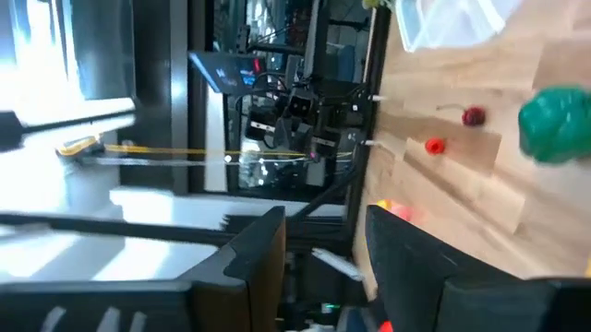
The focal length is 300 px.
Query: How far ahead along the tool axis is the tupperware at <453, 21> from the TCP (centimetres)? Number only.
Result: 25.8
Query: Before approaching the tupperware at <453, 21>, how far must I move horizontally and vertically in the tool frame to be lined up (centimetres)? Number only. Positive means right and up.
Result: 15.2, 9.0
